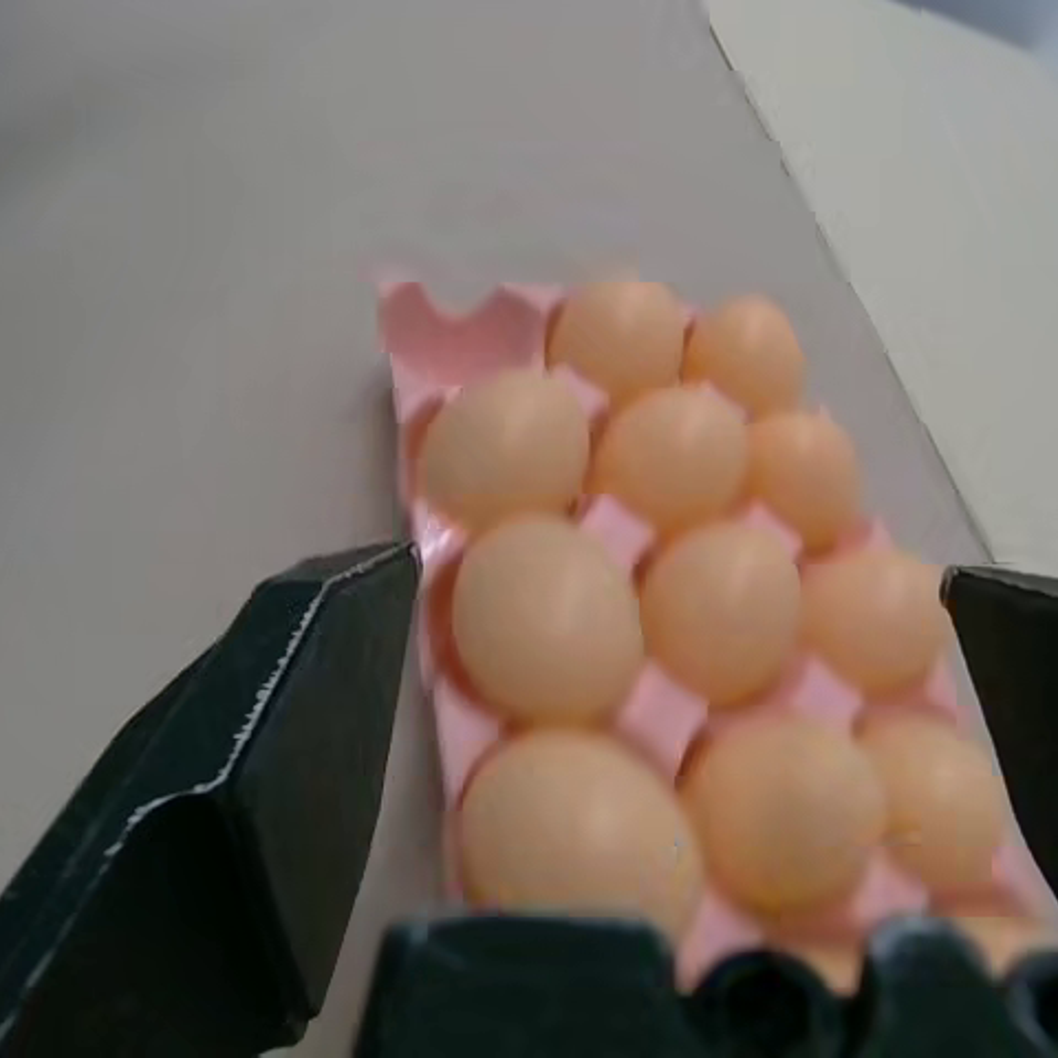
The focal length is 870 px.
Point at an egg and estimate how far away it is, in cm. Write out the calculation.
Location: (523, 849)
Edge pixels: (460, 807), (699, 848)
Apparent size = √((699 - 460)² + (848 - 807)²) = 242 px
Physical size ≈ 4.7 cm
Depth = focal length · physical size / apparent size = 870 · 4.7 / 242 = 16.9 cm
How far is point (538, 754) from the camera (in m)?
0.171
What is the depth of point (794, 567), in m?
0.234
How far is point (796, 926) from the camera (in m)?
0.179
